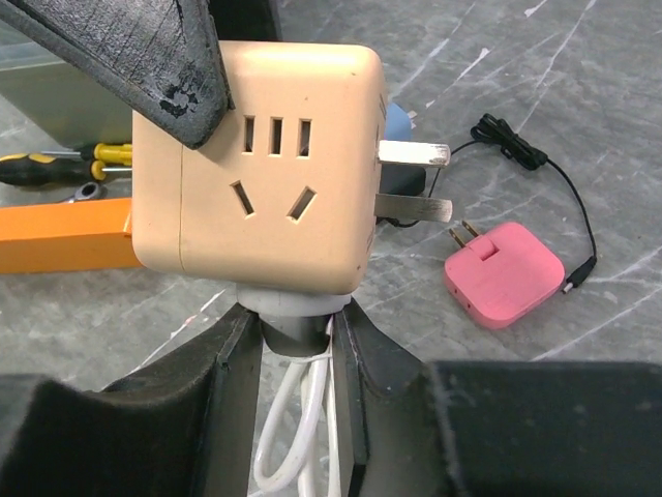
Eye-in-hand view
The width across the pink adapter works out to 6.8 cm.
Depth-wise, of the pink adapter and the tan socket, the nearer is the tan socket.
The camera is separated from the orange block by 31.8 cm.
